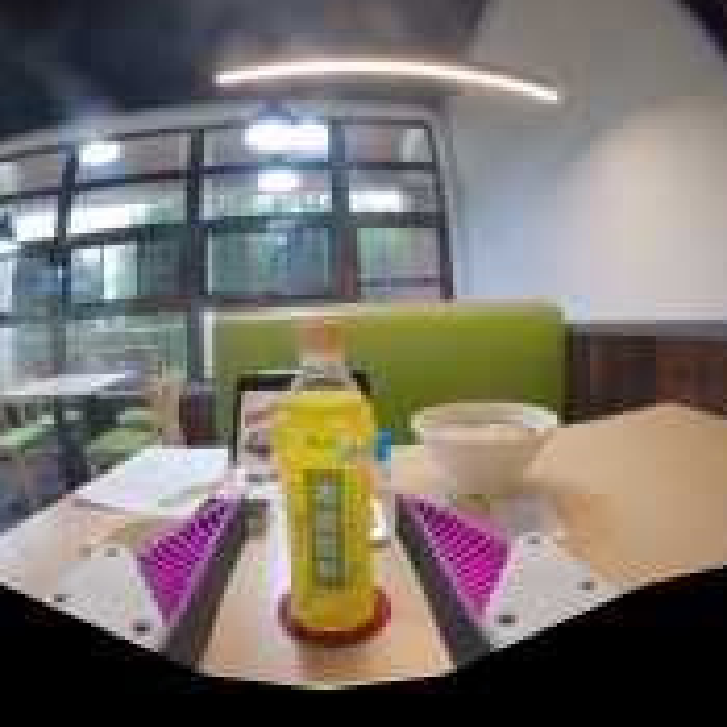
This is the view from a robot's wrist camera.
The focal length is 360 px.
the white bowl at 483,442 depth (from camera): 15 in
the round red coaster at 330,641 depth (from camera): 8 in
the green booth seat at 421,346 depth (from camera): 50 in
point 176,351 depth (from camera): 116 in
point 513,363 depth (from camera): 51 in
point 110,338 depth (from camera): 109 in
